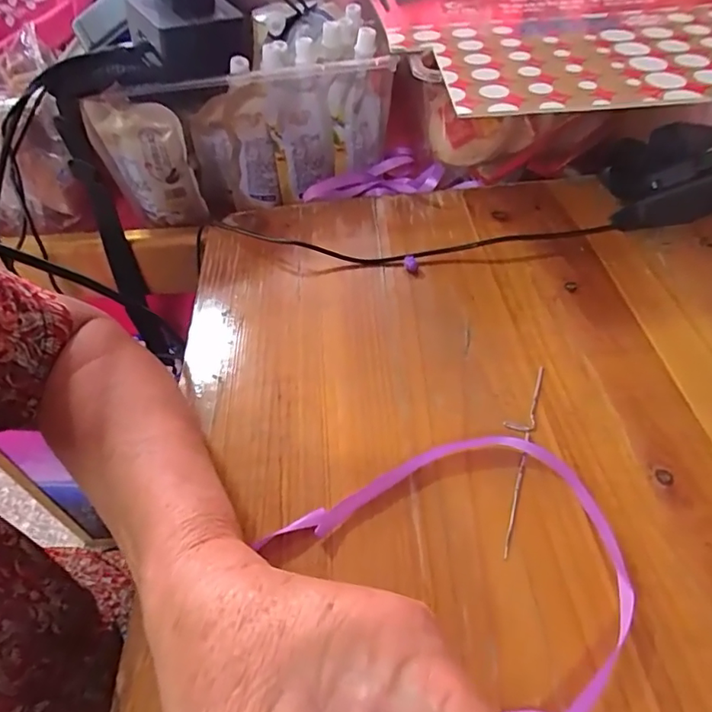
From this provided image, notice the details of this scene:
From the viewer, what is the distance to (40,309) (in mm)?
270

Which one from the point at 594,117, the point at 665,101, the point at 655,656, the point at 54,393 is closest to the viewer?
the point at 655,656

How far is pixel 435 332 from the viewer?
1.173 feet

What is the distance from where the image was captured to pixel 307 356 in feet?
1.14

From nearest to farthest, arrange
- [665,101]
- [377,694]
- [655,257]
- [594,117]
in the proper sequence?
[377,694] → [665,101] → [655,257] → [594,117]

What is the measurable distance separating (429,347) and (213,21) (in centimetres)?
32.8

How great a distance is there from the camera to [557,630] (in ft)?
0.75

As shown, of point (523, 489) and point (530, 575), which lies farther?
point (523, 489)

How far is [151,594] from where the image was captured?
0.17 metres

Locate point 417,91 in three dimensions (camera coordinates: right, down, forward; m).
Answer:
(0.061, -0.261, 0.524)

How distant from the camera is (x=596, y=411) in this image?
29.9cm

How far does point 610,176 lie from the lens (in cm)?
44.8

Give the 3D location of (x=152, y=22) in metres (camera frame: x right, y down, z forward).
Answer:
(-0.163, -0.267, 0.423)

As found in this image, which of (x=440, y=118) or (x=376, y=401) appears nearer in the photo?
(x=376, y=401)

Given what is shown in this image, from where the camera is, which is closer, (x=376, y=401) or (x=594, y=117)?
(x=376, y=401)

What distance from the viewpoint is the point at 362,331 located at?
0.36 m

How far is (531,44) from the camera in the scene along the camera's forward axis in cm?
42.8

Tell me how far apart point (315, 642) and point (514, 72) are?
0.41 m

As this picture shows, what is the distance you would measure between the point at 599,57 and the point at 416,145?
228 mm

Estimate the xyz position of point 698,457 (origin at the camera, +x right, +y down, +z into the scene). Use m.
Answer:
(0.182, 0.054, 0.281)

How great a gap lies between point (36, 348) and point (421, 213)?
31.2 cm

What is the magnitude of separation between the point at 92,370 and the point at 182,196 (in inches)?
11.86

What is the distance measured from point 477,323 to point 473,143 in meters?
0.21
